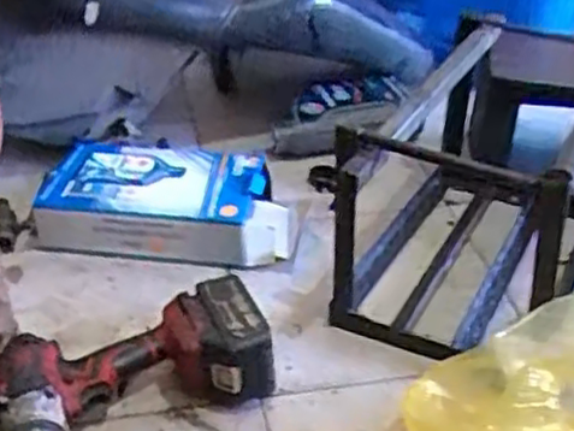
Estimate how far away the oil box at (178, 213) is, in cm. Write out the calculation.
Edges: (32, 203), (293, 228)
Physical size ≈ 30.5 cm
Apparent size = √((293 - 32)² + (228 - 203)²) = 262 px
Focal length ≈ 820 px
Distance = focal length · physical size / apparent size = 820 · 30.5 / 262 = 95.5 cm
